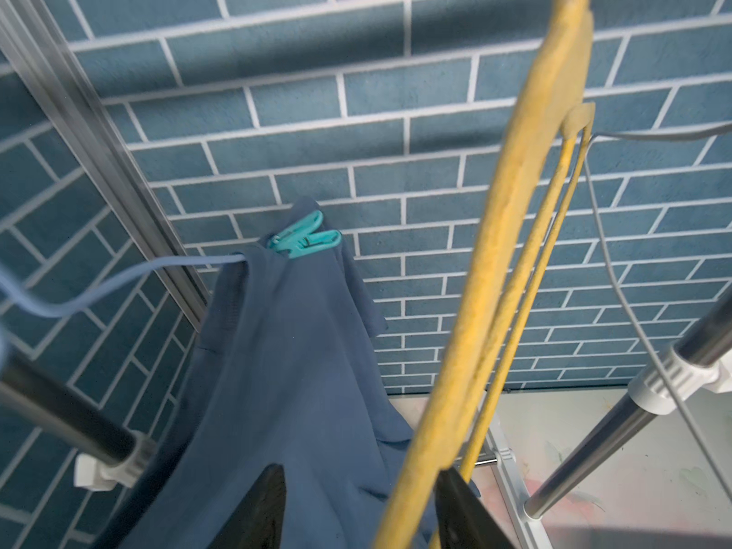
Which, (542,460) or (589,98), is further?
(542,460)

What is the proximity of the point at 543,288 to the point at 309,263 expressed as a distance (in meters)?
0.357

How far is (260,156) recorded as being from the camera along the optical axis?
0.342m

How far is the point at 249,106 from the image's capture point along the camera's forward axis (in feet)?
1.025

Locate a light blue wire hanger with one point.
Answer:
(51,310)

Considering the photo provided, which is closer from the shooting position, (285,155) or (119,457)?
(119,457)

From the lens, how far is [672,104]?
305 mm

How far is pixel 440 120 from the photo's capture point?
31.6 centimetres

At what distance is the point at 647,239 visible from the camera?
39.3cm

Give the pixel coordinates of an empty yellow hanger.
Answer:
[491,285]

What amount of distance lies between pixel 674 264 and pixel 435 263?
0.316 metres

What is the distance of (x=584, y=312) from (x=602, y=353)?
0.132 meters

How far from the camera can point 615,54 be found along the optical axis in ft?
0.923

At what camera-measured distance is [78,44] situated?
0.283 m

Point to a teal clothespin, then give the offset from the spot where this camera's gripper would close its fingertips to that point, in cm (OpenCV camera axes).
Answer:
[305, 240], offset (-4.1, -7.8, 12.6)

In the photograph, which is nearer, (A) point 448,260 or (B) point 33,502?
(B) point 33,502

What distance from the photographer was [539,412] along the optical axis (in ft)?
1.916

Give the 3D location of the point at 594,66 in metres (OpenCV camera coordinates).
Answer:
(0.200, -0.170, 0.287)

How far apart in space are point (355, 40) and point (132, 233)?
319mm

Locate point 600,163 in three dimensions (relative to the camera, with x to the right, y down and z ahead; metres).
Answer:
(0.248, -0.109, 0.339)
